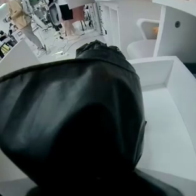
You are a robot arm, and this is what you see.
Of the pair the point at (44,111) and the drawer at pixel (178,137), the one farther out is the drawer at pixel (178,137).
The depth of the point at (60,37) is 266.7 cm.
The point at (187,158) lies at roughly 11.4 cm from the camera.
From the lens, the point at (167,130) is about 15.7 cm away.
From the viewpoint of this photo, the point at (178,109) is 17.6 cm away.
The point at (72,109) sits 6.6 cm from the camera.
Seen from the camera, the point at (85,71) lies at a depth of 7.3 cm.
